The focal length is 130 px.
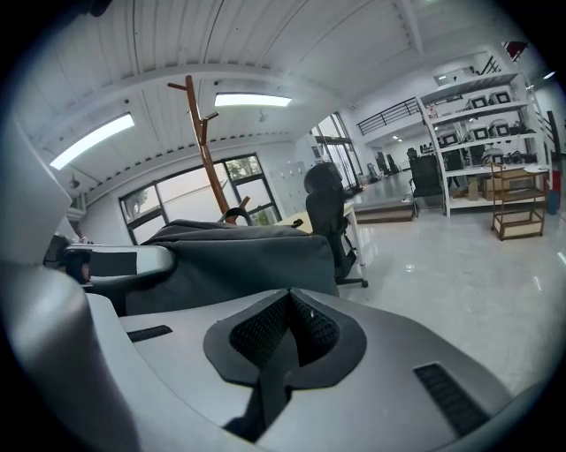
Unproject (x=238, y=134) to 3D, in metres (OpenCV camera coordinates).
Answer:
(-1.090, -1.957, 2.483)

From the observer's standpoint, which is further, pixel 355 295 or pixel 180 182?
pixel 180 182

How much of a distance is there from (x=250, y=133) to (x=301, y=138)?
4.826 feet

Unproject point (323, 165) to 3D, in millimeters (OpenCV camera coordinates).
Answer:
(198, -336, 711)

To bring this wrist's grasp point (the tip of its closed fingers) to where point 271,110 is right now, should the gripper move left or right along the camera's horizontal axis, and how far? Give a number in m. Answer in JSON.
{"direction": "left", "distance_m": 0.308}

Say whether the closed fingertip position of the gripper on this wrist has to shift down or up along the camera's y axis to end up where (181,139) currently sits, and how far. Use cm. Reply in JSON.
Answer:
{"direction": "up", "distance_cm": 154.5}

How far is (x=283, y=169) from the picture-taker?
2.821 m

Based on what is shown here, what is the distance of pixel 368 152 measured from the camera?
159.11 inches

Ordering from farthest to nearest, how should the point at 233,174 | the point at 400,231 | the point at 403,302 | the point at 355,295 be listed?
1. the point at 233,174
2. the point at 400,231
3. the point at 355,295
4. the point at 403,302

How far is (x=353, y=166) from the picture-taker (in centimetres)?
411.8

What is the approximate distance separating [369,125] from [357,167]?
1.607 m

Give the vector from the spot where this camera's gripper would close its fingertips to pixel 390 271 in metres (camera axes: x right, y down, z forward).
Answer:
(0.984, 0.400, 0.950)

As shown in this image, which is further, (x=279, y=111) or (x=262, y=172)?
(x=262, y=172)

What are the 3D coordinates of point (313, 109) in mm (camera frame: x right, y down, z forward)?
(564, -2604, 2424)

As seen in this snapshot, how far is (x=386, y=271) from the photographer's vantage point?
1084 mm

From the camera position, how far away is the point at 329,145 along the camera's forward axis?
12.868ft

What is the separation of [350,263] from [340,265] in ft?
0.400

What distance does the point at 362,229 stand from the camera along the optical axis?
2.177 meters

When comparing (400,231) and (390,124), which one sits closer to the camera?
(400,231)

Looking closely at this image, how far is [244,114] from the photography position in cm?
191.9

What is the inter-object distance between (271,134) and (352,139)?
9.992 feet

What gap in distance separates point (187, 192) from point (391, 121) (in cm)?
622.0

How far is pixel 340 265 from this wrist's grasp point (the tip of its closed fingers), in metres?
0.831

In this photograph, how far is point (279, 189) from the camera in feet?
10.048

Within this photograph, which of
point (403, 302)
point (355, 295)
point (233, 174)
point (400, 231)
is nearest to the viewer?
point (403, 302)

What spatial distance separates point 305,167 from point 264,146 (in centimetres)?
116.9

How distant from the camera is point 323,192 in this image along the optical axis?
70.2cm
